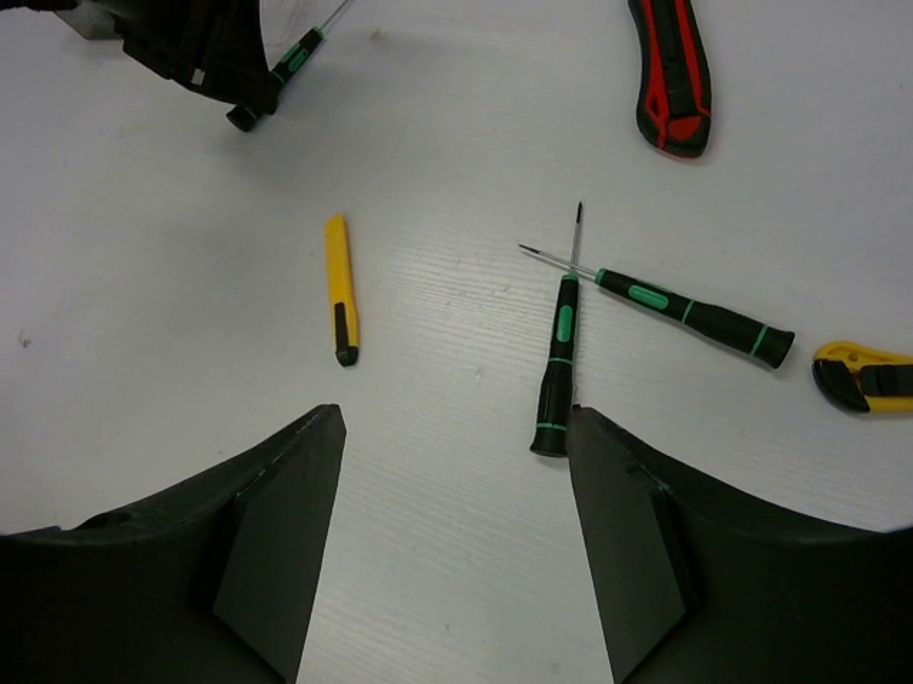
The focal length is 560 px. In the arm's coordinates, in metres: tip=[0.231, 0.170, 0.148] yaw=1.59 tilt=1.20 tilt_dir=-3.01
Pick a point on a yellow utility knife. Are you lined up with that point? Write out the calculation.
Yellow utility knife: pixel (344, 314)
Spot straight below the gripper: (541, 472)
Offset right in the image ≈ -0.111 m
Offset up in the image ≈ 0.096 m
Image right, in the arm's axes = (cos(yaw), sin(yaw)) = (cos(1.59), sin(1.59)) = (-0.019, 1.000)
Image up, in the arm's axes = (-sin(yaw), cos(yaw)) = (-1.000, -0.019)
Move = offset right * image right + offset up * image up = -0.111 * (-0.019, 1.000) + 0.096 * (-1.000, -0.019) = (-0.094, -0.113) m
New position = tip + move = (0.231, 0.170) + (-0.094, -0.113) = (0.137, 0.057) m
Distance to move = sqrt((-0.094)^2 + (-0.113)^2) = 0.147 m
Lined up (within 0.02 m)? 0.147 >= 0.02, so no
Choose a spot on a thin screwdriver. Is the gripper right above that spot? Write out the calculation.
Thin screwdriver: pixel (557, 392)
Spot straight below the gripper: (541, 472)
Offset right in the image ≈ 0.012 m
Offset up in the image ≈ 0.038 m
Image right, in the arm's axes = (cos(yaw), sin(yaw)) = (cos(1.59), sin(1.59)) = (-0.019, 1.000)
Image up, in the arm's axes = (-sin(yaw), cos(yaw)) = (-1.000, -0.019)
Move = offset right * image right + offset up * image up = 0.012 * (-0.019, 1.000) + 0.038 * (-1.000, -0.019) = (-0.038, 0.011) m
New position = tip + move = (0.231, 0.170) + (-0.038, 0.011) = (0.193, 0.181) m
Distance to move = sqrt((-0.038)^2 + 0.011^2) = 0.040 m
Lined up (within 0.02 m)? 0.040 >= 0.02, so no
